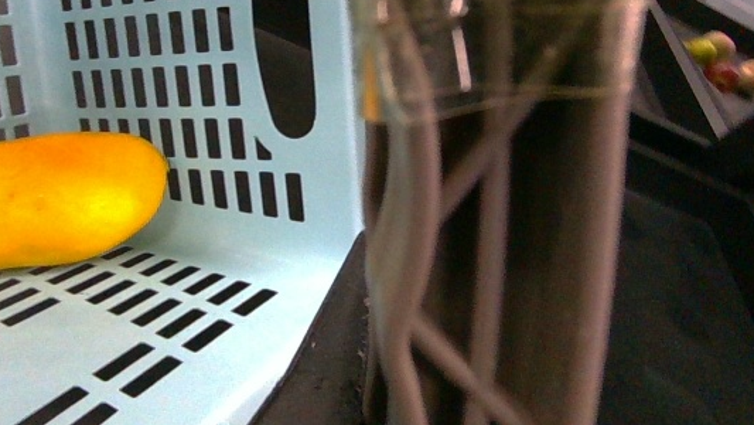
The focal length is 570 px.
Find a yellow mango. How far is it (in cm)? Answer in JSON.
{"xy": [27, 203], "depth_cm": 26.2}
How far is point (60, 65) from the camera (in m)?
0.33
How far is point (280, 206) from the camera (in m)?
0.29
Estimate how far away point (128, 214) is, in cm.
28.1
